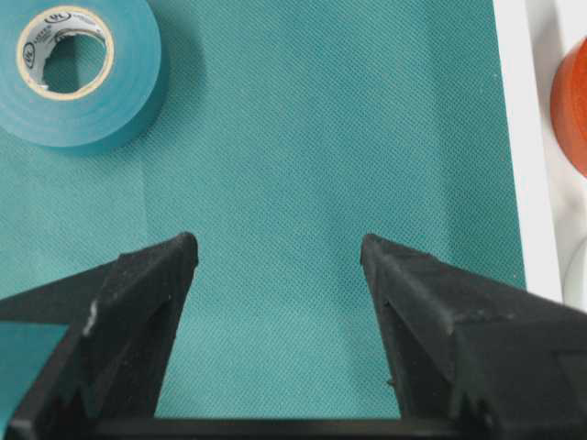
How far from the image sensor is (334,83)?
24.2 cm

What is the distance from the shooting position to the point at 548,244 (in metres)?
0.19

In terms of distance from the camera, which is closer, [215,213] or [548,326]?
[548,326]

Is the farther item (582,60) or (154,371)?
(582,60)

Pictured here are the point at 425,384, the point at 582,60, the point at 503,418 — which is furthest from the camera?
the point at 582,60

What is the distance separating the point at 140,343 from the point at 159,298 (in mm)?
11

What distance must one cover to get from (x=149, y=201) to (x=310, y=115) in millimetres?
73

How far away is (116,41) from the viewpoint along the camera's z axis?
223 millimetres

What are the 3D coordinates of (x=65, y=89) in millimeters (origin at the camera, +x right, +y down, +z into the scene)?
(-90, -56, 239)

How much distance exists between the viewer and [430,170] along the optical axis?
23.8cm

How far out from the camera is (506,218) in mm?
236

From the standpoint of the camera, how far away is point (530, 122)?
0.20 metres

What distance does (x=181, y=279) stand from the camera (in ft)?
0.47

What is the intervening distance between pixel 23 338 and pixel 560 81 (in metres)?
0.22

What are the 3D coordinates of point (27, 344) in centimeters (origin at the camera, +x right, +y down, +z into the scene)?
(-3.6, 1.6, 8.2)

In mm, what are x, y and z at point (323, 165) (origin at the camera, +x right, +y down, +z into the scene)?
(13, -25, 239)

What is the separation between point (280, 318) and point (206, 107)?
0.294 ft

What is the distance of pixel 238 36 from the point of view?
24.3cm

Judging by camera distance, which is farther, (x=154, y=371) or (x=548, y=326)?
(x=154, y=371)

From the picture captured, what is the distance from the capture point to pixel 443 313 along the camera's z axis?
0.10m

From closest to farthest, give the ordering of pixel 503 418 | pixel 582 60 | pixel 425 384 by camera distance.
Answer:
pixel 503 418 < pixel 425 384 < pixel 582 60

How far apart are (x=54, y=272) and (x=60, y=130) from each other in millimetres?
56

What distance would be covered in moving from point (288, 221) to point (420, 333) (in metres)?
0.13
